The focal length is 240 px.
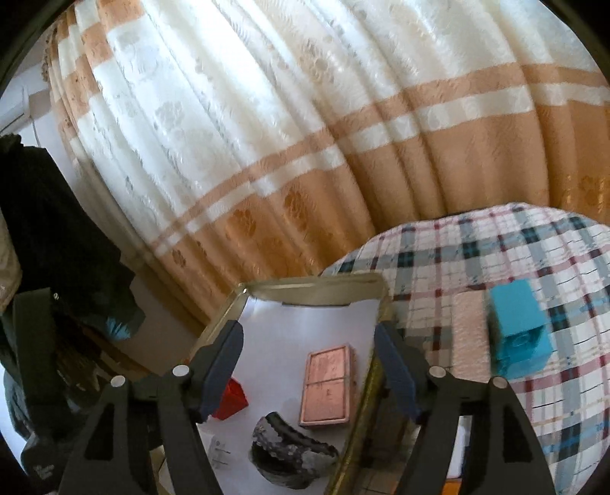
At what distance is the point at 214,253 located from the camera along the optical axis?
2.169ft

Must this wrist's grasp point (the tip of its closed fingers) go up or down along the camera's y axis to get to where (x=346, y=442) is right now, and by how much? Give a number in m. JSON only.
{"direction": "down", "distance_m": 0.068}

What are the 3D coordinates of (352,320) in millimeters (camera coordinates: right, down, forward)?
(46, 60, 231)

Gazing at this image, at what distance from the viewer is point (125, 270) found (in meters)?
0.615

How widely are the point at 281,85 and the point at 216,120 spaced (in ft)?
0.456

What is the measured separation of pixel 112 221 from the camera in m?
0.761

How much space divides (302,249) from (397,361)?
0.395m

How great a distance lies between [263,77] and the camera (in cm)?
34.6

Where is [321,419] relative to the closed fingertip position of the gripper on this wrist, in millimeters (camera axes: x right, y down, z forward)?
(9, 81, 17)

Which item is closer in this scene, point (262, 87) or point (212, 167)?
point (262, 87)

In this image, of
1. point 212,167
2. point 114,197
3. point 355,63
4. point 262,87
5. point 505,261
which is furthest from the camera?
point 114,197

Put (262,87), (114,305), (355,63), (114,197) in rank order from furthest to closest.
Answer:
(114,197) > (114,305) > (262,87) > (355,63)

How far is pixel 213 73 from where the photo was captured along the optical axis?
0.979 feet

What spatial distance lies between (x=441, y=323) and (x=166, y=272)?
1004 millimetres

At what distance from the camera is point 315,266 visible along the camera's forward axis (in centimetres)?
49.4

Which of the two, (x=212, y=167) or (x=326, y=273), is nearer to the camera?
(x=326, y=273)

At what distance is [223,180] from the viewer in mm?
514

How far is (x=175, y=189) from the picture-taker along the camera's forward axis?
0.560m

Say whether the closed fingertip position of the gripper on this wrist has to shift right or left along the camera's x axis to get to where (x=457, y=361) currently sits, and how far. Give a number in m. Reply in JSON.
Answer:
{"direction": "right", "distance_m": 0.094}

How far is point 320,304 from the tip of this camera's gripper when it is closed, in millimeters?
144

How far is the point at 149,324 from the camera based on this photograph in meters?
1.014

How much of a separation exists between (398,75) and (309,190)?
0.297 meters

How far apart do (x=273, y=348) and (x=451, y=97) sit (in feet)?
1.284

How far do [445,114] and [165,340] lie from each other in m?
1.448

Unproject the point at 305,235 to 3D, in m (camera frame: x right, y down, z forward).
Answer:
(-0.003, -0.053, 0.460)

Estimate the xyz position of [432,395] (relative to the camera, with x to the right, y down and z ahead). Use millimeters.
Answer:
(42, 45, 62)
